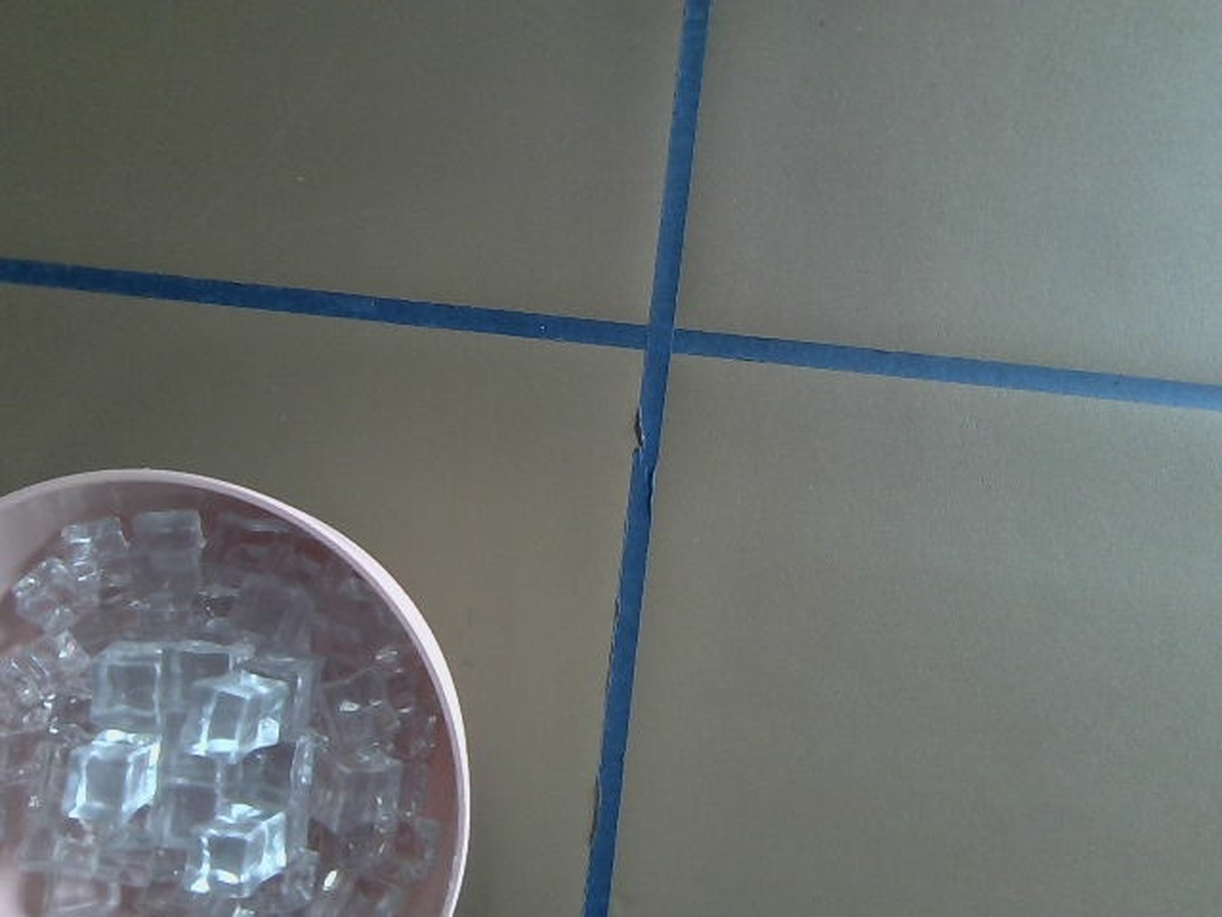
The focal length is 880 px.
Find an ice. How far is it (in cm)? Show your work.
Pixel: (235, 711)
Opposite edges: (189, 707), (279, 724)
Apparent size = sqrt((279 - 189)**2 + (724 - 707)**2) = 92 px
Real size ~ 3.1 cm
Distance from the camera = focal length * real size / apparent size = 880 * 3.1 / 92 = 29.7 cm
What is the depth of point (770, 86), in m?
0.357
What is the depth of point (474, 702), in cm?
35.9
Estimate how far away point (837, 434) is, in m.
0.356
